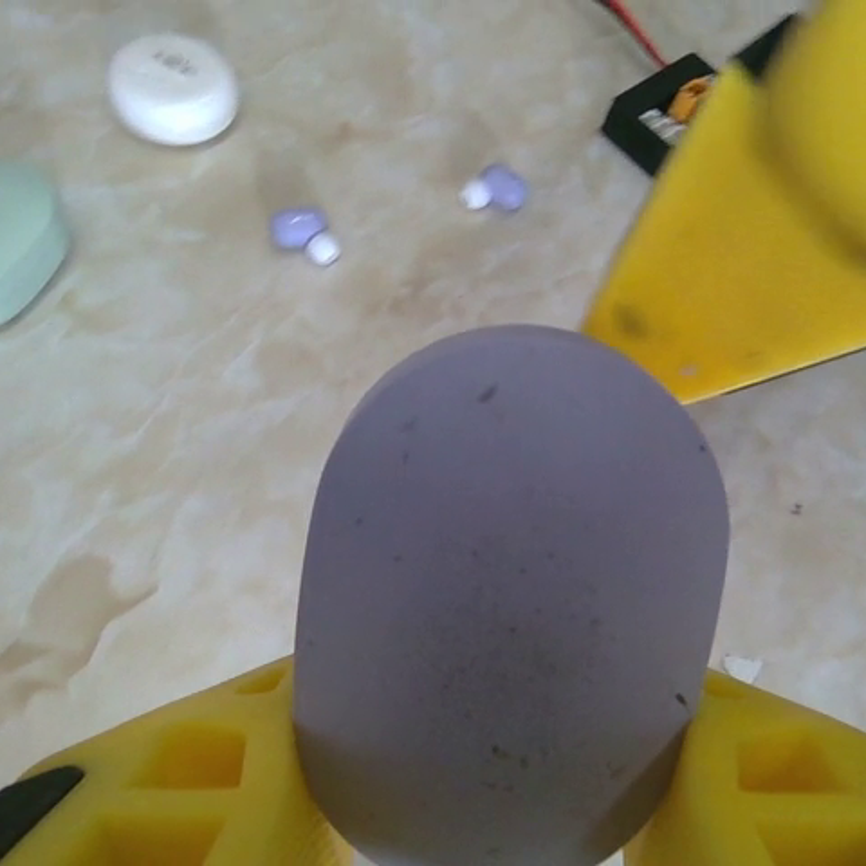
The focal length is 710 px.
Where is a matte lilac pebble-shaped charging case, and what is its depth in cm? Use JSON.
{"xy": [513, 596], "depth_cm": 6.2}
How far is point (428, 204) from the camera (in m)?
0.300
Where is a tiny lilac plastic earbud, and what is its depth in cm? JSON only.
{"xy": [302, 233], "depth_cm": 26.8}
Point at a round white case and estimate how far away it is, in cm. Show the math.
Pixel: (174, 87)
Endpoints: (107, 89), (237, 89)
Apparent size = 237 − 107 = 130 px
Actual size ≈ 4.8 cm
Distance = focal length × actual size / apparent size = 710 × 4.8 / 130 = 26.2 cm
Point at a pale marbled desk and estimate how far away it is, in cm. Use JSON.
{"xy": [188, 542], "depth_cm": 22.4}
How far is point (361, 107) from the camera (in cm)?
31.5
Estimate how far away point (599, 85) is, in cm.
35.4
